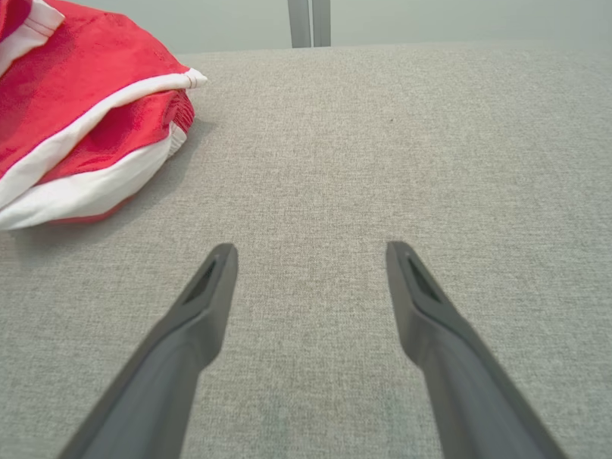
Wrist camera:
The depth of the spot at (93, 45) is 23.2 centimetres.
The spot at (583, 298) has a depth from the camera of 17.9 centimetres.
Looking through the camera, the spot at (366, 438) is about 15.0 centimetres away.
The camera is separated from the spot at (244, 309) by 18.3 centimetres.
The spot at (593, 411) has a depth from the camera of 15.0 centimetres.
